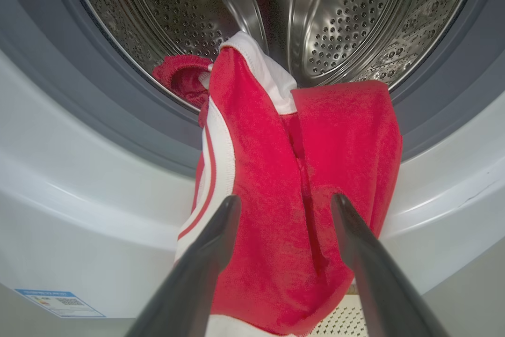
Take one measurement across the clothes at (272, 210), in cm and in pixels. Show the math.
Physical span ≈ 22.0 cm
Opposite edges: (236, 318), (314, 88)
Apparent span = √((314 - 236)² + (318 - 88)²) = 243 px
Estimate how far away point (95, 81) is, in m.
0.143
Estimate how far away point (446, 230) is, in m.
0.238
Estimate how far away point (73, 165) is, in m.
0.162
